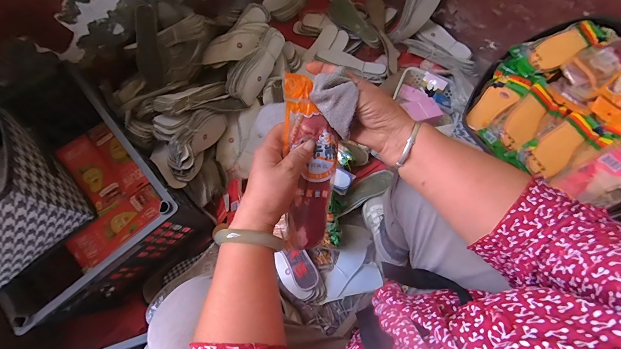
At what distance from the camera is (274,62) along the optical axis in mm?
870

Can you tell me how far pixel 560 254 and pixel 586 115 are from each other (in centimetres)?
44.3

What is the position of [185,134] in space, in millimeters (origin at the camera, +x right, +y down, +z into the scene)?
(-302, -97, 691)

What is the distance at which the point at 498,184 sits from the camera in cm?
30.3

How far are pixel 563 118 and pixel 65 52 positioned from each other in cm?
114.5

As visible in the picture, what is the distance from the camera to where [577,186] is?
19.36 inches

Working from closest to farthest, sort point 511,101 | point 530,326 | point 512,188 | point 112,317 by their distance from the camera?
point 530,326 → point 512,188 → point 511,101 → point 112,317

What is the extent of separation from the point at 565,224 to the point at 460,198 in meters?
0.093

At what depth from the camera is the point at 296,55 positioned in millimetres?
935

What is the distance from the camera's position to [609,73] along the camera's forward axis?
56.2cm

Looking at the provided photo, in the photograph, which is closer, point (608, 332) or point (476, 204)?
point (608, 332)

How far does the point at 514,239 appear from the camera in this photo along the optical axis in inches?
11.70

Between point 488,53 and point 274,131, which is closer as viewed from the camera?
point 274,131

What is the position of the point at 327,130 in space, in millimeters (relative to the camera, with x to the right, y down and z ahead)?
(20, -53, 343)

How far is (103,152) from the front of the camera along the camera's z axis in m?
0.801

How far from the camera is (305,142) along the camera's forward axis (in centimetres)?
33.7

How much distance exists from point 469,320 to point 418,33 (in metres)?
1.017

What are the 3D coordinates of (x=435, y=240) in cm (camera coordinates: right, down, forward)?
(17.4, 9.3, 39.9)

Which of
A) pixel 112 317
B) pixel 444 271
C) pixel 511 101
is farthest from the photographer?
pixel 112 317

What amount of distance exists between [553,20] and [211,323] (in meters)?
1.095

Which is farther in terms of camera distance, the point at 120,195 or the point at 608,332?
the point at 120,195

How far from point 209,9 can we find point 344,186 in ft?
2.581

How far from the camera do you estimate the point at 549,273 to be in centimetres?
27.2
